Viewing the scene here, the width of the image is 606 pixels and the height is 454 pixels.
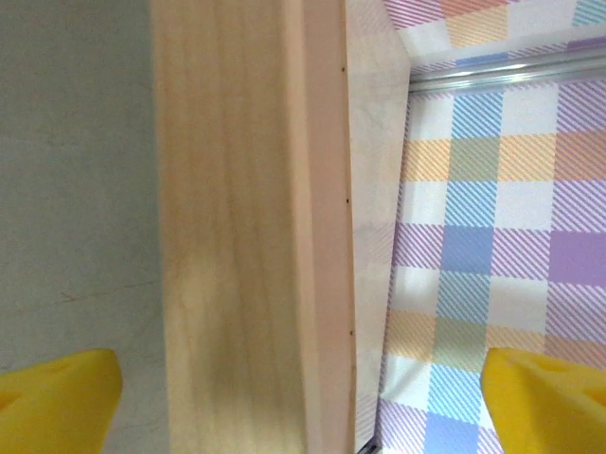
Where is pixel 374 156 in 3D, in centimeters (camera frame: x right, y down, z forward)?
(11.9, -11.1, 57.4)

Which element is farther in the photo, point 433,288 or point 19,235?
point 433,288

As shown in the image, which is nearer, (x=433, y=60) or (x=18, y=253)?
(x=18, y=253)

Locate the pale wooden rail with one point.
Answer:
(246, 236)

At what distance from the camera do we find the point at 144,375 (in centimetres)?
23.3

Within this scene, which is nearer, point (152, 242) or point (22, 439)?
point (22, 439)

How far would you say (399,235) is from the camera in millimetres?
759

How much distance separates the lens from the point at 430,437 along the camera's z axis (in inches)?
26.34

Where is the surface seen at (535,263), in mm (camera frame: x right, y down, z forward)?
(410, 61, 634)

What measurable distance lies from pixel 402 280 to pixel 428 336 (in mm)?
114

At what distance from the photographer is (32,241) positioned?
0.17 m

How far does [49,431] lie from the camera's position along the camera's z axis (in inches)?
2.70

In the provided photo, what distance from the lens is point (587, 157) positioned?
62.3 centimetres

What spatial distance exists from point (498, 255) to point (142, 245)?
633 millimetres

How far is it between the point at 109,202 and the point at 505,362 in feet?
0.66

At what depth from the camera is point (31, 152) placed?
0.567 feet

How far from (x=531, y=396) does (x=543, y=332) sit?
66.0 centimetres

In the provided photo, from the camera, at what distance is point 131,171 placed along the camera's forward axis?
21.8 cm
